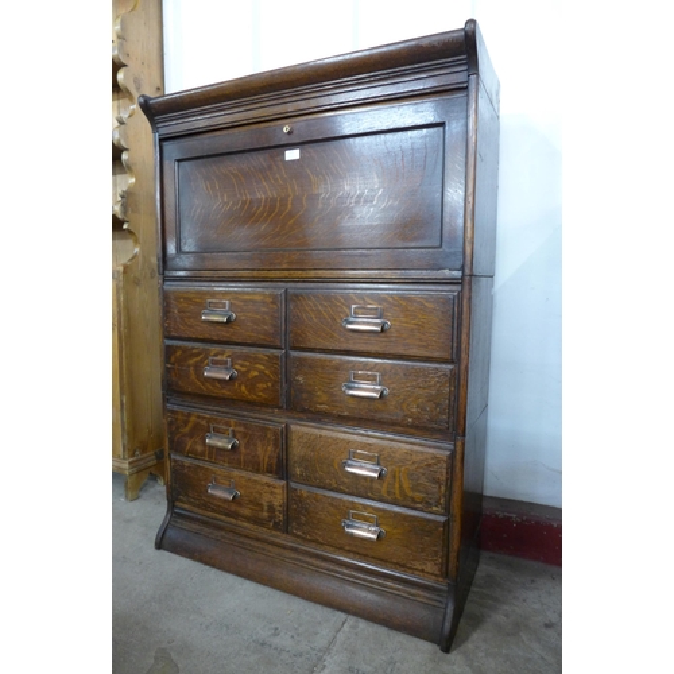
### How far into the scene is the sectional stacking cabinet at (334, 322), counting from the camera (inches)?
The depth is 59.0 in.

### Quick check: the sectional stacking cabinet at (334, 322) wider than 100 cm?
no

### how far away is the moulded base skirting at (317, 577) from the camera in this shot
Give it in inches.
About 62.8 in.

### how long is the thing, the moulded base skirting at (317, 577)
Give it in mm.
It's 800 mm long.

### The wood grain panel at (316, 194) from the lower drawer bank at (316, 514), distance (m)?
approx 0.819 m

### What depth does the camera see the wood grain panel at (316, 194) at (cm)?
153.0 cm or so.

